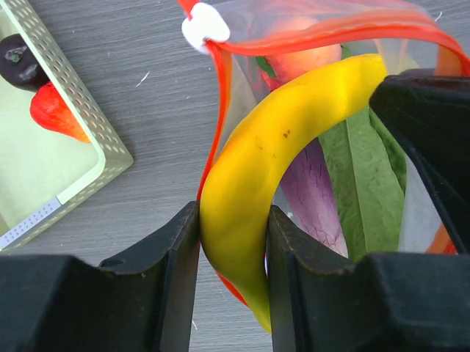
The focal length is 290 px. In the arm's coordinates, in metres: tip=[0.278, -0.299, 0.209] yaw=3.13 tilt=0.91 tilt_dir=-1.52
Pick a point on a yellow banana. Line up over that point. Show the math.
Yellow banana: at (250, 169)
Spot straight below the gripper: (231, 209)
Error right in the image: about 0.010 m
Error up in the image: about 0.020 m
Image right, in the arm's axes = (cos(yaw), sin(yaw)) = (cos(3.13), sin(3.13)) = (-1.000, 0.012)
Image up, in the arm's axes = (-sin(yaw), cos(yaw)) = (-0.012, -1.000)
Move = error right * image right + error up * image up = 0.010 * (-1.000, 0.012) + 0.020 * (-0.012, -1.000) = (-0.010, -0.020) m
Target = tip + move = (0.278, -0.299) + (-0.010, -0.020) = (0.268, -0.319) m
Distance to move = sqrt((-0.010)^2 + (-0.020)^2) = 0.022 m
Lined up to begin with (within 0.02 m)? 0.022 >= 0.02, so no
